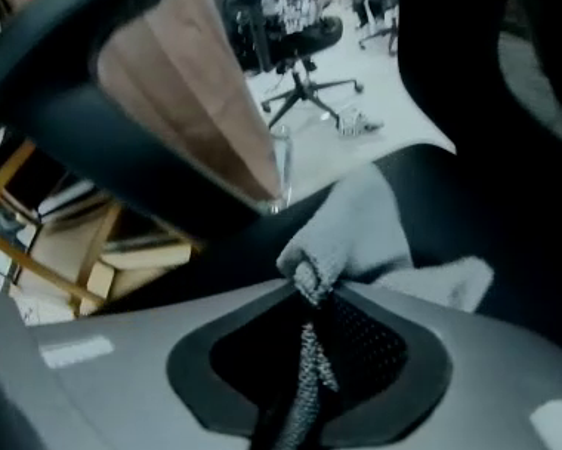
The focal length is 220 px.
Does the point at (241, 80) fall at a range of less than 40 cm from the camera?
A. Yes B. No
B
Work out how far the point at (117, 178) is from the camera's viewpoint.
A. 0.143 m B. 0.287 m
A
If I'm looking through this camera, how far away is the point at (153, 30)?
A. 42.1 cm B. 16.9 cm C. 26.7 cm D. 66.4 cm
C
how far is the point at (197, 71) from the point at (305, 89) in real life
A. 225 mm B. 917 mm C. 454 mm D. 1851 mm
B
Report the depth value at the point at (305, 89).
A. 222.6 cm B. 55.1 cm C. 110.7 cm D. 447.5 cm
C
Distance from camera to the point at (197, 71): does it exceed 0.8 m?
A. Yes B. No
B
